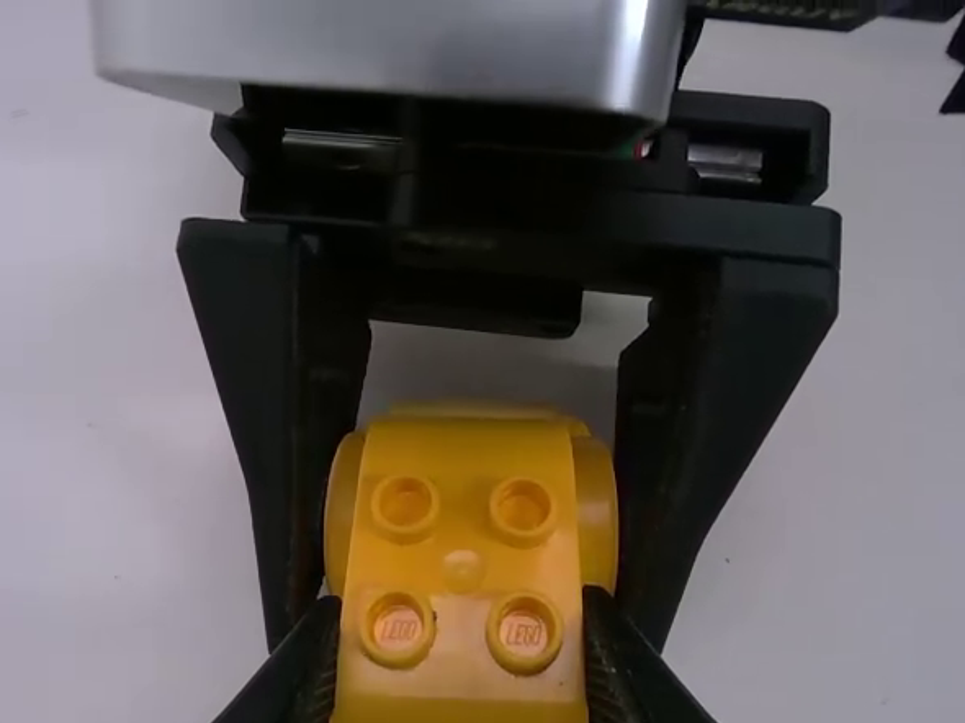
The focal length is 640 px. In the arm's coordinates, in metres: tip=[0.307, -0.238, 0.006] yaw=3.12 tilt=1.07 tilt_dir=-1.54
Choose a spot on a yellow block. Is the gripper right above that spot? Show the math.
Yellow block: at (466, 712)
Where the gripper would land: (458, 630)
Gap right in the image ~ 0.002 m
Gap up in the image ~ -0.013 m
Image right, in the arm's axes = (cos(yaw), sin(yaw)) = (cos(3.12), sin(3.12)) = (-1.000, 0.022)
Image up, in the arm's axes = (-sin(yaw), cos(yaw)) = (-0.022, -1.000)
Move = gap right * image right + gap up * image up = 0.002 * (-1.000, 0.022) + (-0.013) * (-0.022, -1.000) = (-0.002, 0.013) m
New position = tip + move = (0.307, -0.238) + (-0.002, 0.013) = (0.305, -0.225) m
Distance to move = sqrt((-0.002)**2 + 0.013**2) = 0.013 m
Lined up (within 0.02 m)? 0.013 < 0.02, so yes
